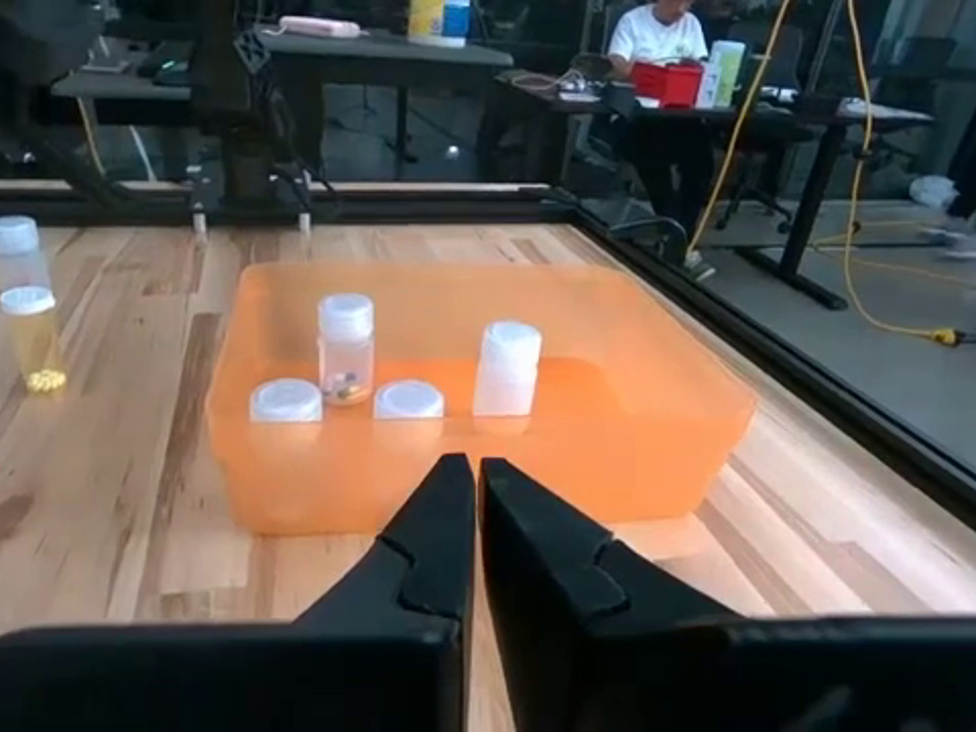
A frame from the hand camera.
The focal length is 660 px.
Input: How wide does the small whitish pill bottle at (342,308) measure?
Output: 3.0 centimeters.
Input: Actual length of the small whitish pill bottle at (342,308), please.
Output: 6.6 centimeters.
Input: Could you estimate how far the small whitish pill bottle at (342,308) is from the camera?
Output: 36.7 centimeters.
